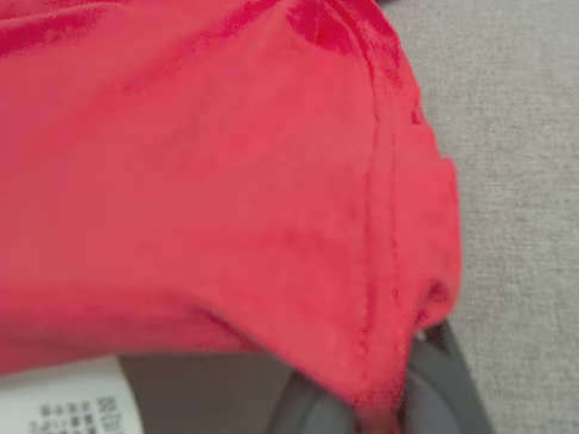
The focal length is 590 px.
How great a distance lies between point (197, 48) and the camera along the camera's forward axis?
0.25 meters

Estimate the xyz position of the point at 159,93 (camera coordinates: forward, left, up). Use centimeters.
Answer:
(22.8, 4.7, 4.6)

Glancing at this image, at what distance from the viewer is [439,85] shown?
0.23m

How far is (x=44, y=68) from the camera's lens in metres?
0.25

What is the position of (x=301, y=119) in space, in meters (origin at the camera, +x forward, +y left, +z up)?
(0.191, -0.004, 0.032)

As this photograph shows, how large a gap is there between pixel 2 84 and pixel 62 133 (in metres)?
0.05

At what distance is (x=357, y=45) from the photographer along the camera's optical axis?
0.23 metres

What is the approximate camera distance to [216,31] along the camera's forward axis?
0.26 m

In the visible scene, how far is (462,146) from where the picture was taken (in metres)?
0.20

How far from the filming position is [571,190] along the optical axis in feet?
0.58

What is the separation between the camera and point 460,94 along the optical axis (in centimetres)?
22.0

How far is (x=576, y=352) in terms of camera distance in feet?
0.46

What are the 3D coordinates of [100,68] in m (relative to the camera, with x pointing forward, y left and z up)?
(0.239, 0.071, 0.057)
